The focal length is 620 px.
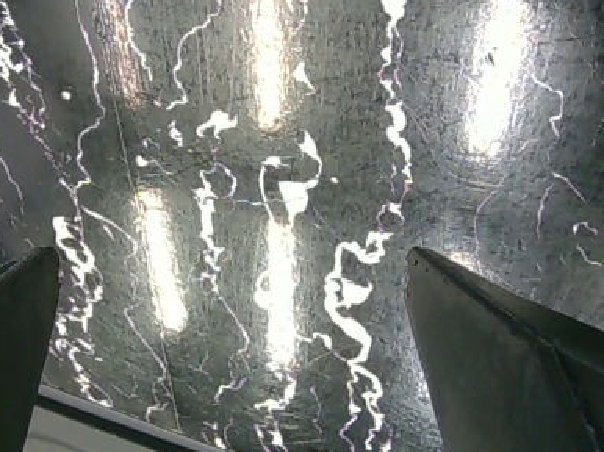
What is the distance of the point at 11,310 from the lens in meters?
0.114

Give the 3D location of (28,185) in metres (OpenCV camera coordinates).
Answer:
(-0.159, -0.023, 0.341)

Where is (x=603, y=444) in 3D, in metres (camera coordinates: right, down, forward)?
(0.034, 0.025, 0.075)

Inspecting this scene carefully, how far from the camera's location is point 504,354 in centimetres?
10.0

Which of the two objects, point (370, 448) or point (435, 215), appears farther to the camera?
point (370, 448)

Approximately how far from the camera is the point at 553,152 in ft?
0.761

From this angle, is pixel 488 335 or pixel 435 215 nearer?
pixel 488 335

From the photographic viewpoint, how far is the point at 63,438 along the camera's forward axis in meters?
0.554

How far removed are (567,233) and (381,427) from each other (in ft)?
0.595

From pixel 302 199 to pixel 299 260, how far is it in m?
0.039

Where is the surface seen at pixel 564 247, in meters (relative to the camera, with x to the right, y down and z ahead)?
(0.104, 0.008, 0.258)

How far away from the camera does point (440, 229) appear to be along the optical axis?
271mm

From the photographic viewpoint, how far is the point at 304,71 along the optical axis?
0.240 metres

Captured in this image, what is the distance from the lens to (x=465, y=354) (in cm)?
11.6

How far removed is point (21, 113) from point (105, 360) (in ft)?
0.681

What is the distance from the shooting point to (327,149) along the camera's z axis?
0.857 ft

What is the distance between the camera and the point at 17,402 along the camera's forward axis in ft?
0.388

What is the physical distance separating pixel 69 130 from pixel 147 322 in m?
0.144

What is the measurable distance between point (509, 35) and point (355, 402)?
9.30 inches

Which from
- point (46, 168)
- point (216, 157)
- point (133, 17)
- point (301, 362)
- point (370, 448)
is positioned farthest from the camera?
point (370, 448)

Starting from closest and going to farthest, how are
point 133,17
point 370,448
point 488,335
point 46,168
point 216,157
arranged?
point 488,335 < point 133,17 < point 216,157 < point 46,168 < point 370,448

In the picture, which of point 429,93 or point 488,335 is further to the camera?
point 429,93

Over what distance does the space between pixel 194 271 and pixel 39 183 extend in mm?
103
